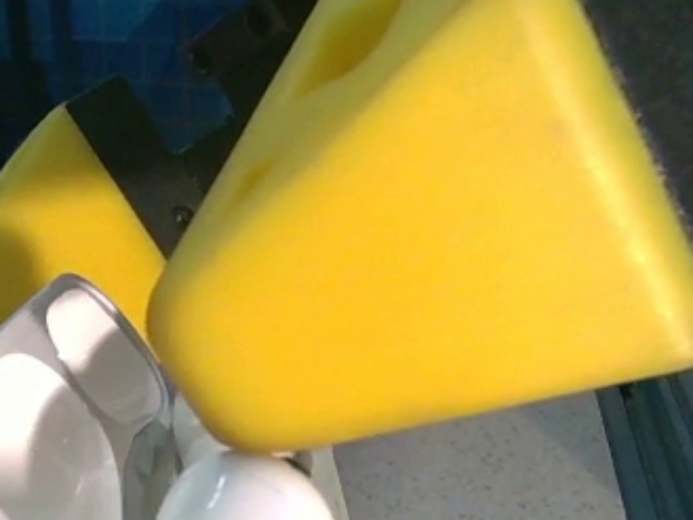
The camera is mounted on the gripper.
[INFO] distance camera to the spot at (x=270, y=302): 58 mm
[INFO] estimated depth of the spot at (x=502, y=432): 586 mm
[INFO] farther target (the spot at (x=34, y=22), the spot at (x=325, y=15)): the spot at (x=34, y=22)
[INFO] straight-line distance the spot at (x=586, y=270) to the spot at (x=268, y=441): 26 mm
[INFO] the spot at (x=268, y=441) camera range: 62 mm
